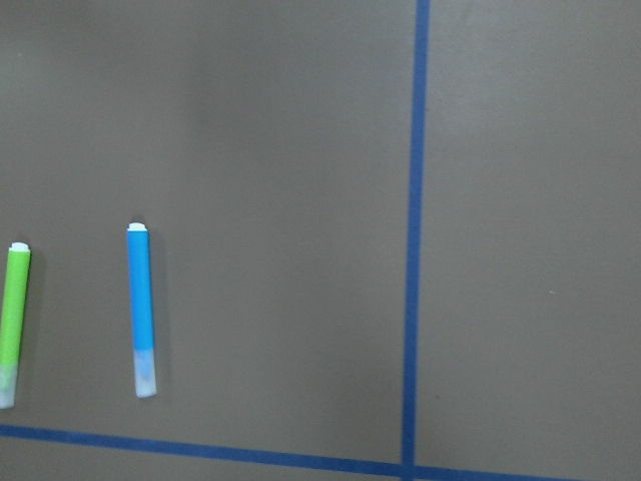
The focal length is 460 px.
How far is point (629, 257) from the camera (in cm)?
33.3
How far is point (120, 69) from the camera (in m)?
0.38
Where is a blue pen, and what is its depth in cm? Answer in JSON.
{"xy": [136, 232], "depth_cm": 36.5}
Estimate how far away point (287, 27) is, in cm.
36.2
